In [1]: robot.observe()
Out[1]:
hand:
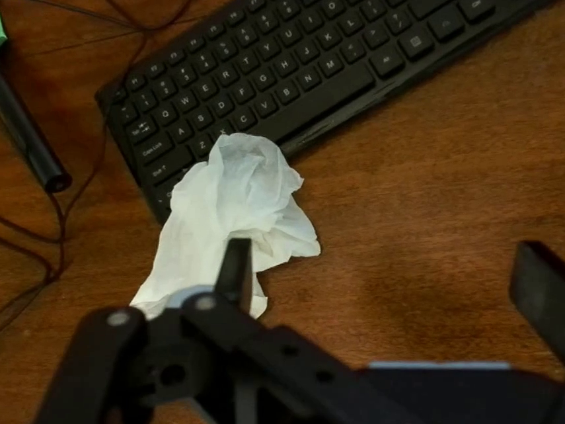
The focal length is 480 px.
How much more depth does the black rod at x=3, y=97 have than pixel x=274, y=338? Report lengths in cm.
30.3 cm

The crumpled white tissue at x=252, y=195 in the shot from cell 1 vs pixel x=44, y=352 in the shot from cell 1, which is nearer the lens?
the crumpled white tissue at x=252, y=195 in the shot from cell 1

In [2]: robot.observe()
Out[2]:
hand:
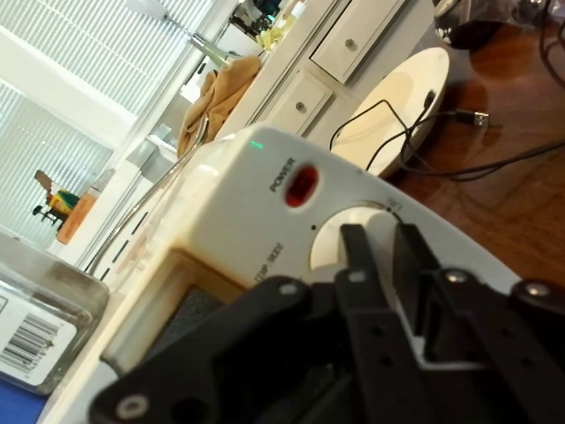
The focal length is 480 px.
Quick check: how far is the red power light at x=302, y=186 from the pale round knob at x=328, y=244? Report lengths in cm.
2.3 cm

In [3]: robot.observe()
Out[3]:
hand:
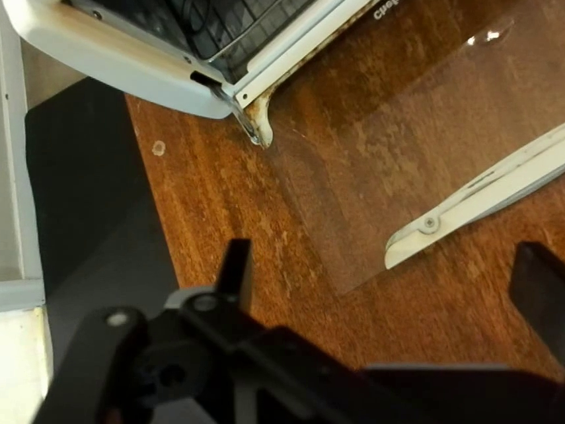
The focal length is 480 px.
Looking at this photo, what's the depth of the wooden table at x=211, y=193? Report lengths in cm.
42.1 cm

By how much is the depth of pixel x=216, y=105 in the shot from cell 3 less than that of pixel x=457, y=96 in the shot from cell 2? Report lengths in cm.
15.4 cm

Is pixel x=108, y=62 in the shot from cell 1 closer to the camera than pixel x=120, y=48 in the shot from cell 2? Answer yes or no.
yes

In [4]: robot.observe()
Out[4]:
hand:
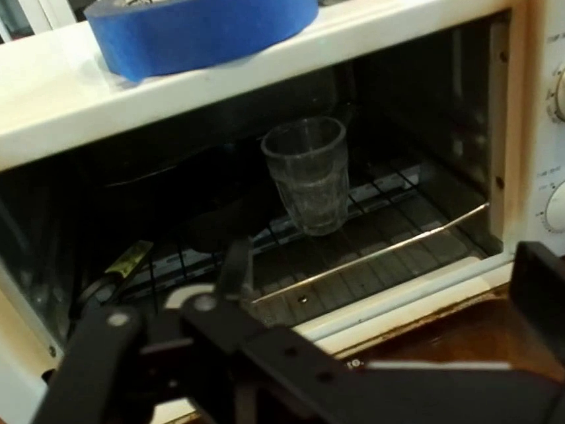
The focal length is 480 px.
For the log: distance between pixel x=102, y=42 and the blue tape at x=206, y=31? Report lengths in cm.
4.5 cm

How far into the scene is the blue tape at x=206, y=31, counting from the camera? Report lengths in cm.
18.8 cm

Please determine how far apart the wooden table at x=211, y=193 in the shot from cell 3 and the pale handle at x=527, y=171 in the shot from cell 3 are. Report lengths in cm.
24.9 cm

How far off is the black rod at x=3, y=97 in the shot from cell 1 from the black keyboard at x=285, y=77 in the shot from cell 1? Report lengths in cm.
23.2 cm

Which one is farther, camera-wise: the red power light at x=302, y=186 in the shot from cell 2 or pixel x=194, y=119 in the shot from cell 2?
pixel x=194, y=119 in the shot from cell 2

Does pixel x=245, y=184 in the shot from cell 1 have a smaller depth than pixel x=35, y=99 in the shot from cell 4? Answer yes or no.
no

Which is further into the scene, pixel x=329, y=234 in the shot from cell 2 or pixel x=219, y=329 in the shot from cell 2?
pixel x=329, y=234 in the shot from cell 2

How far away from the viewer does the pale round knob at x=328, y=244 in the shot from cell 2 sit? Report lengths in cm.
17.0 cm

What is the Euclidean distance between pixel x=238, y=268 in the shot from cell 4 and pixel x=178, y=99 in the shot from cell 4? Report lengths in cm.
9.3 cm

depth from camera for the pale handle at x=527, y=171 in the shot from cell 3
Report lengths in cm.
27.1 cm

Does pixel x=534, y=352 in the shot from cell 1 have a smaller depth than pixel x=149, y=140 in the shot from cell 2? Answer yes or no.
yes

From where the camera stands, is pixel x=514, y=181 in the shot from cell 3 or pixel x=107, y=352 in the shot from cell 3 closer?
pixel x=107, y=352 in the shot from cell 3

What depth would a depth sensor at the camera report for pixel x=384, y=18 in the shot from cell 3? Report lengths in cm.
35.2 cm

